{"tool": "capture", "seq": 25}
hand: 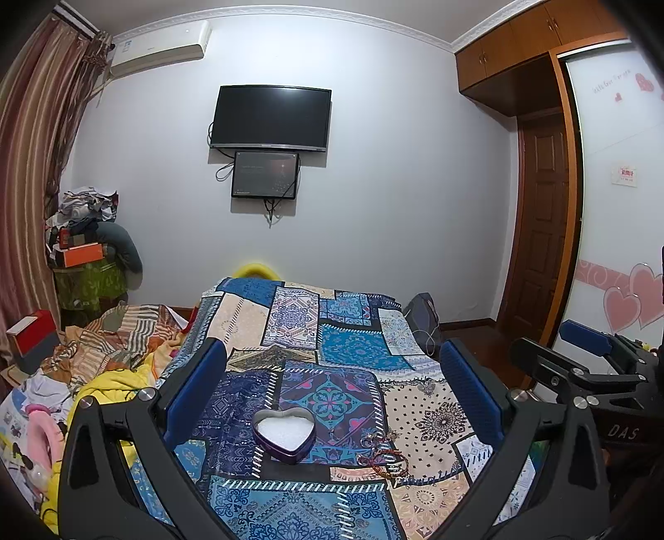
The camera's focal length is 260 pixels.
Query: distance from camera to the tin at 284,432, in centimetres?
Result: 32 cm
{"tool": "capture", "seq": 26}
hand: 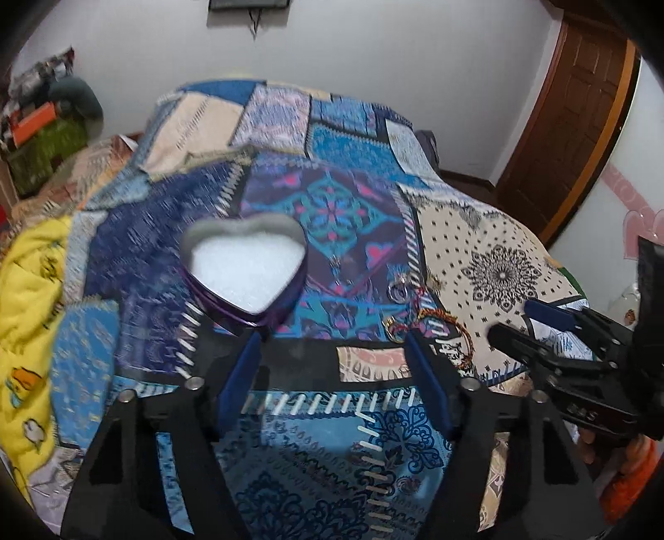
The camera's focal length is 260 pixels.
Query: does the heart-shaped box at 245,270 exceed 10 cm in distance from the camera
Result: yes
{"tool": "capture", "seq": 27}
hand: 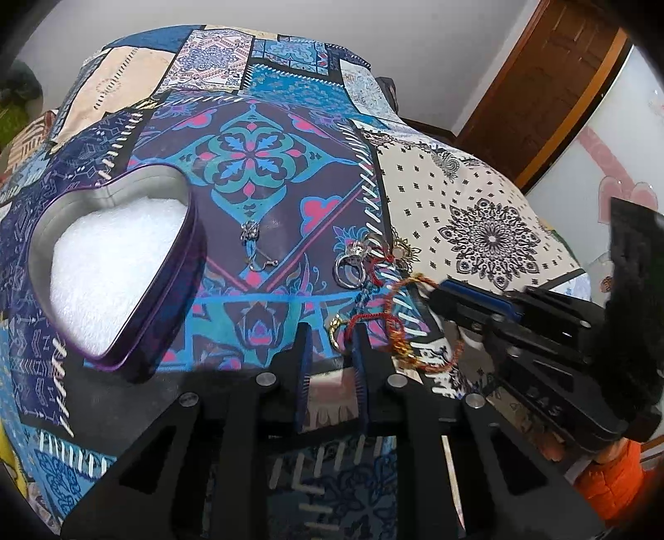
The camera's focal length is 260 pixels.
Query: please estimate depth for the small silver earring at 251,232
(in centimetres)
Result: 14 cm
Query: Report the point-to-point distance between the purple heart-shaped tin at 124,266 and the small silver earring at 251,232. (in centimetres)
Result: 7 cm
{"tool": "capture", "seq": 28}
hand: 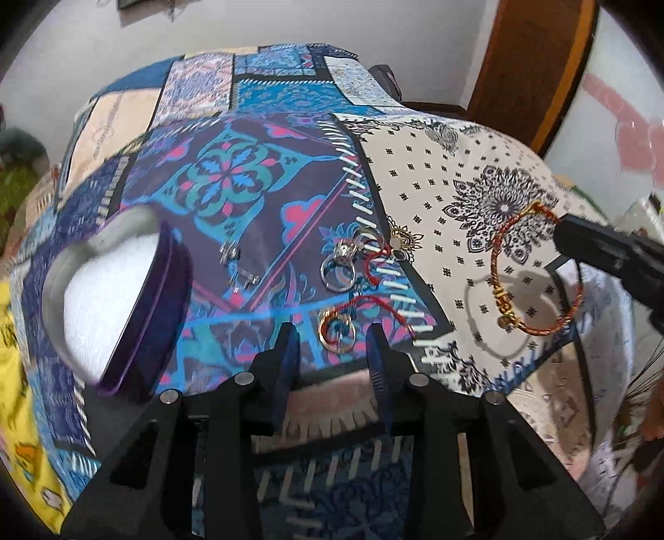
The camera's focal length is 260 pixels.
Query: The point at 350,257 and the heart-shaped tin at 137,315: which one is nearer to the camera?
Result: the heart-shaped tin at 137,315
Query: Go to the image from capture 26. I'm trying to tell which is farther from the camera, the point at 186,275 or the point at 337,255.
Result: the point at 337,255
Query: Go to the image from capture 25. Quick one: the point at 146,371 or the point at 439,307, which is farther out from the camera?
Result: the point at 439,307
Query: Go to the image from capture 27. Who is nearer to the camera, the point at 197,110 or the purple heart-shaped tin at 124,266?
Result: the purple heart-shaped tin at 124,266
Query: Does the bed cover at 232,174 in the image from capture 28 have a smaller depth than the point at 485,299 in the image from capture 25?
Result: yes
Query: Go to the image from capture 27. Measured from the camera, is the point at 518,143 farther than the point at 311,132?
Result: yes
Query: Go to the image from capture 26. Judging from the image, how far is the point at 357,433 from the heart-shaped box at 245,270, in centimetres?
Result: 13 cm
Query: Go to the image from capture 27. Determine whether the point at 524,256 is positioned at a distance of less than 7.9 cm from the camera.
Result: no
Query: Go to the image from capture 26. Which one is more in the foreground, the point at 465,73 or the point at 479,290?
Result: the point at 479,290
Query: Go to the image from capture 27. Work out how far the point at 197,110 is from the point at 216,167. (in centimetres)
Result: 8 cm
